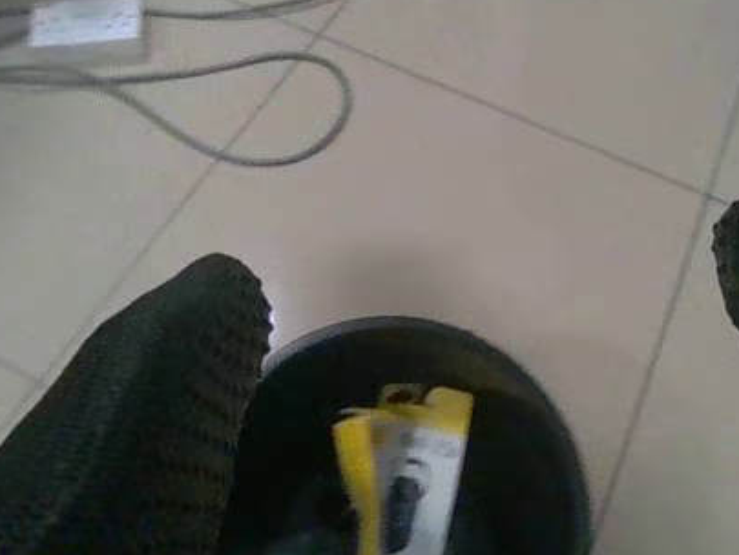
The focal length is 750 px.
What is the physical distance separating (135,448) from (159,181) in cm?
86.8

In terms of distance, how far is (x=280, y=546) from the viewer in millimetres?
648

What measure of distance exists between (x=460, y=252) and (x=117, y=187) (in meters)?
0.41

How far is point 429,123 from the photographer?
0.94m

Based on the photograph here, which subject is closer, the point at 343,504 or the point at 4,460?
the point at 4,460

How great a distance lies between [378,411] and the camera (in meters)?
0.57

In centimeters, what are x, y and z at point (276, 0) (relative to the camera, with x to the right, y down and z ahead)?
(-13.0, -39.0, 103.0)

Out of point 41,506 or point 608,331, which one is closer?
point 41,506

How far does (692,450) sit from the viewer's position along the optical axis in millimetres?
760

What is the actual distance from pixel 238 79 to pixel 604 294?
538 mm

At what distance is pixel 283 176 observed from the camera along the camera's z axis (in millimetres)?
901

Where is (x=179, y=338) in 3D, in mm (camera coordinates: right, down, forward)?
(-19, 6, 79)

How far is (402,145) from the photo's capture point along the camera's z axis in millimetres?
924

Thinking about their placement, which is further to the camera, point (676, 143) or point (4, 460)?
point (676, 143)

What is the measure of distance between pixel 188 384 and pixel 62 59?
1.00m

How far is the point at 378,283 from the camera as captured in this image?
840mm

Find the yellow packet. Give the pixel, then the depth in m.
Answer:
[398, 499], 0.586 m

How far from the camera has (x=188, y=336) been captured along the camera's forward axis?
8.1cm
